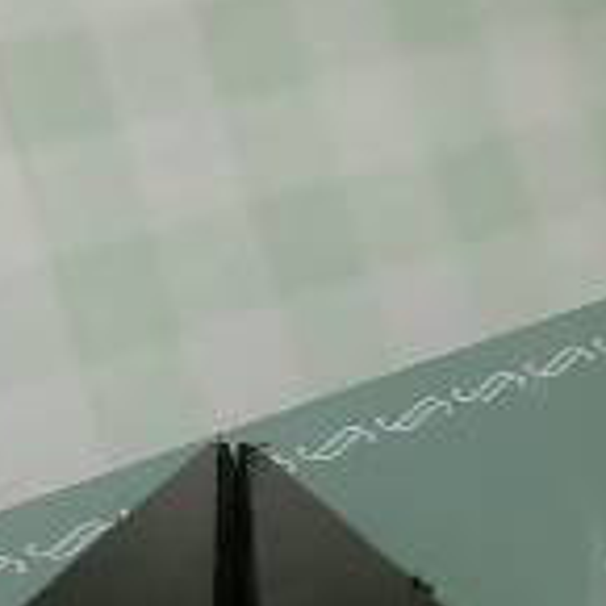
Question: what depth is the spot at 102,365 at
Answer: 354 millimetres

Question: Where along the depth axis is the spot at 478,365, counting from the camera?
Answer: 407 millimetres

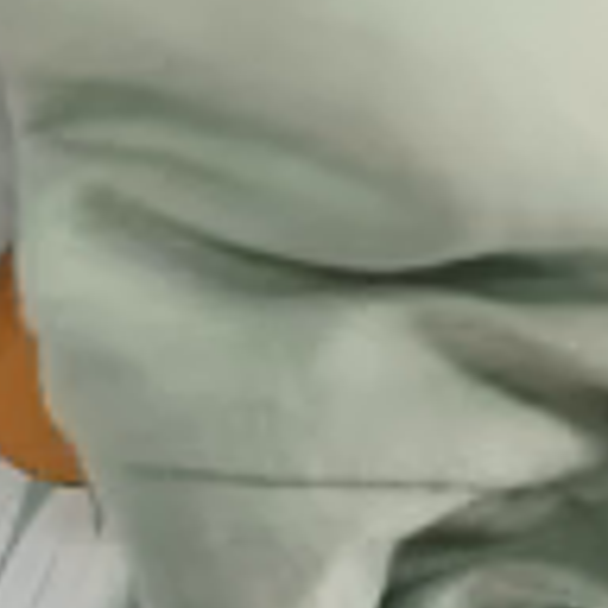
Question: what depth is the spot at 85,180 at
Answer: 141 millimetres

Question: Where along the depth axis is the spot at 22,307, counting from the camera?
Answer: 150 millimetres

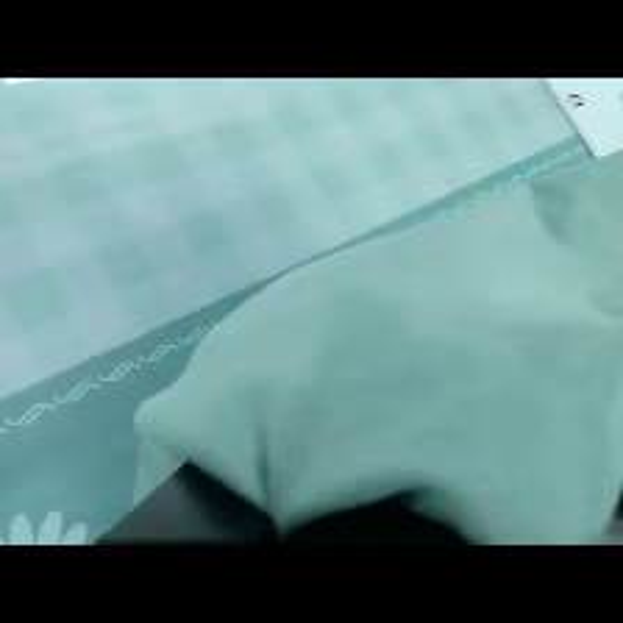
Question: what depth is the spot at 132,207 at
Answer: 562 millimetres

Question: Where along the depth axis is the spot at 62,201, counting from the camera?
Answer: 537 millimetres

